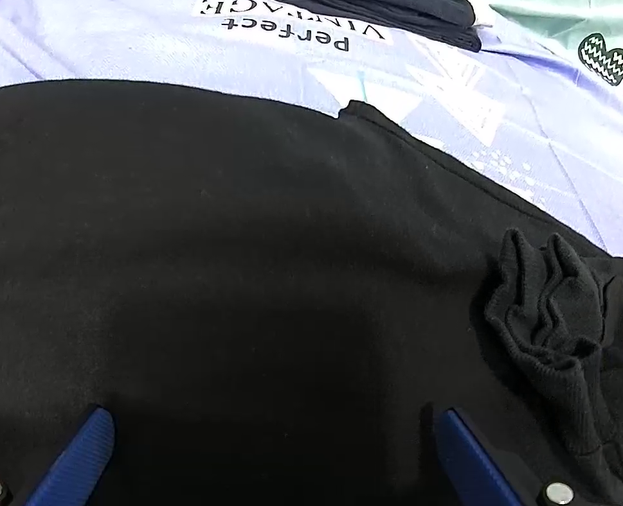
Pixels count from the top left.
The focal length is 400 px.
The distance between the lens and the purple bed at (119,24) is 240 millimeters.
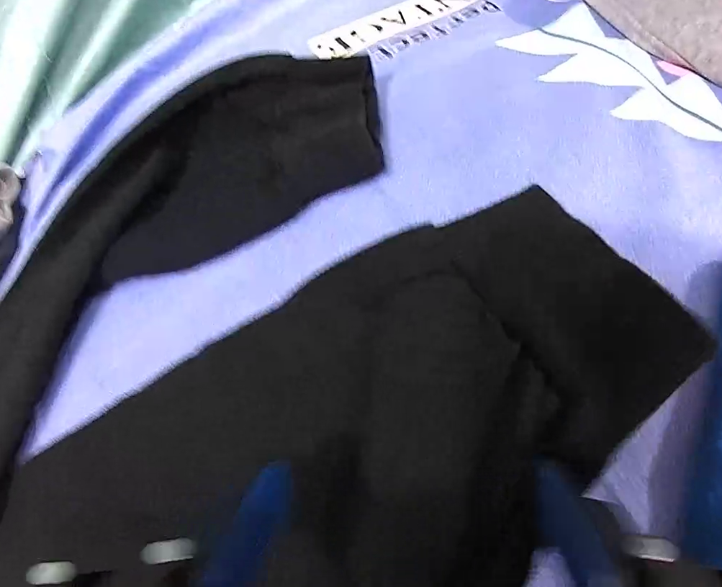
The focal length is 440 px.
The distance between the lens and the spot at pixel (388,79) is 246 millimeters.
